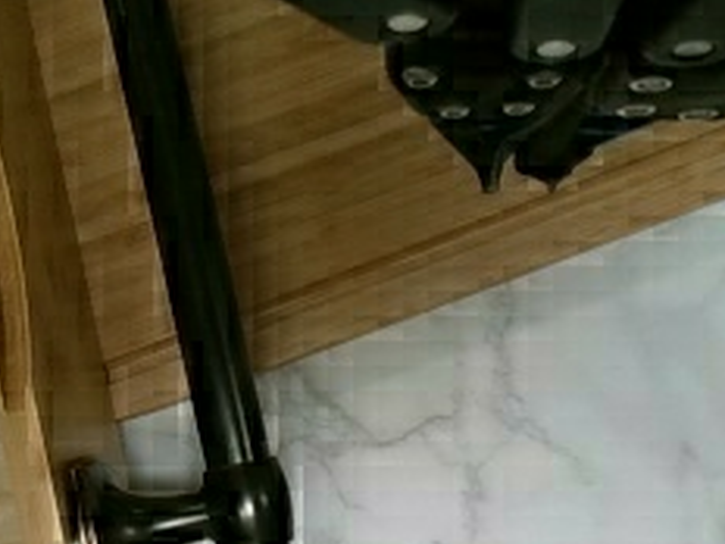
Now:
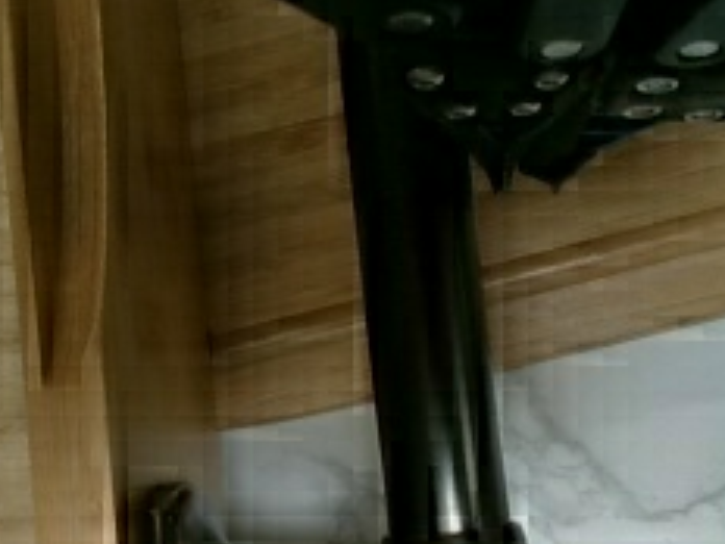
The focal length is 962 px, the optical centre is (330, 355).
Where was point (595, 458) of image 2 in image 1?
[347, 413]
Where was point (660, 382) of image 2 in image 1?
[382, 362]
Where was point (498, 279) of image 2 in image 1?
[276, 311]
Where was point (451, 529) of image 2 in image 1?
[236, 463]
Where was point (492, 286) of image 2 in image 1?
[272, 315]
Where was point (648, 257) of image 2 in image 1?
[365, 287]
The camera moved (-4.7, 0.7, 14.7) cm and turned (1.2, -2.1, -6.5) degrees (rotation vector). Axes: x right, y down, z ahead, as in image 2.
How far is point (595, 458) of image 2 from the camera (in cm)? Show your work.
Same point in image 1: (347, 413)
Lens distortion: small
Without the rotation = (347, 413) rotated by (-1.2, 2.1, 6.5) degrees = (374, 437)
Parallax in x = 374 - 595 = -221 px
Pixels from centre = 374 - 330 = 44 px
Depth = (focal length * move right - pixels from centre * move ahead) / parallax = (962 * (-4.7) - 44 * 14.7) / (-221) = (-4521.4 - 646.8) / (-221) = -5168.2 / (-221) = 23.4 cm
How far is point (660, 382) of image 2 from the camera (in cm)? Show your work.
Same point in image 1: (382, 362)
Lens distortion: small
Without the rotation = (382, 362) rotated by (-1.2, 2.1, 6.5) degrees = (415, 390)
Parallax in x = 415 - 660 = -245 px
Pixels from centre = 415 - 330 = 85 px
Depth = (focal length * move right - pixels from centre * move ahead) / parallax = (962 * (-4.7) - 85 * 14.7) / (-245) = (-4521.4 - 1249.5) / (-245) = -5770.9 / (-245) = 23.6 cm
